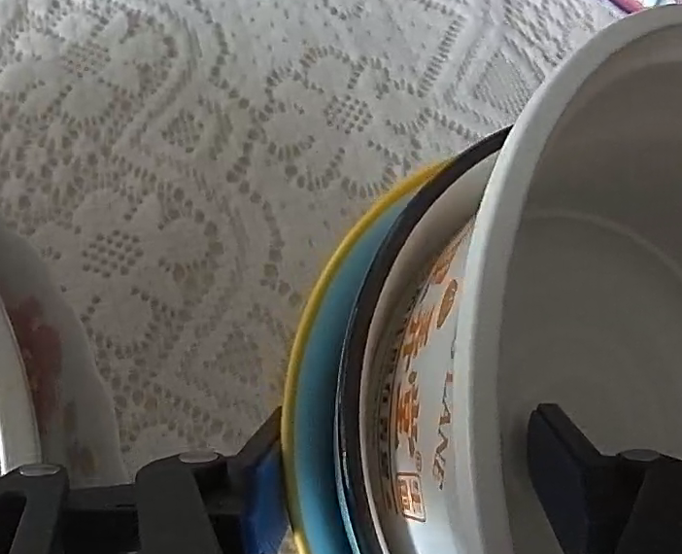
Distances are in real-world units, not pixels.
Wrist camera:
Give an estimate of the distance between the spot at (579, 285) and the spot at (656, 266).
2.5 centimetres
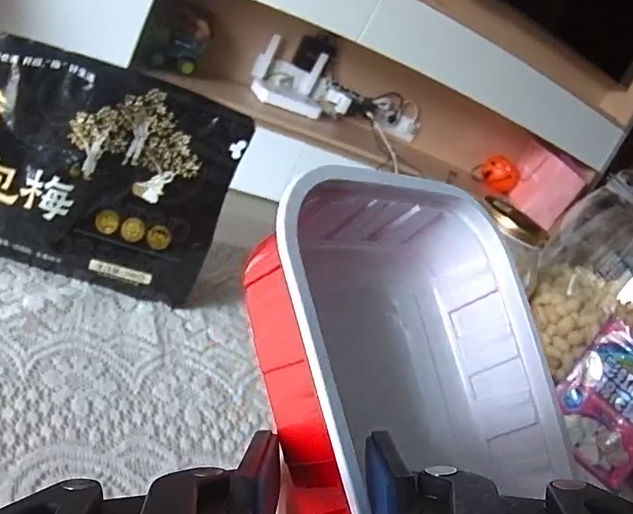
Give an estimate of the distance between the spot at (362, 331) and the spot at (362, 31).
158.1 centimetres
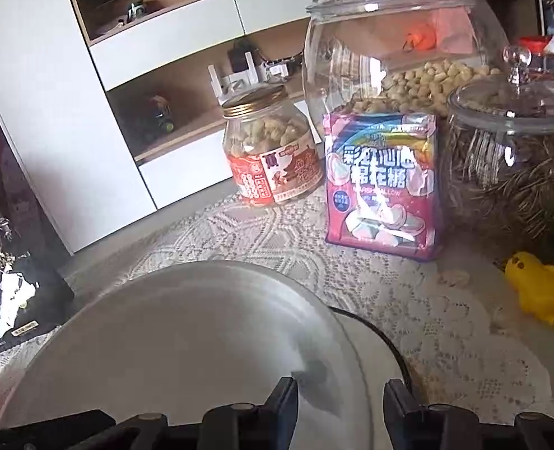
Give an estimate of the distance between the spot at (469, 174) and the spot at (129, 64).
148.6 centimetres
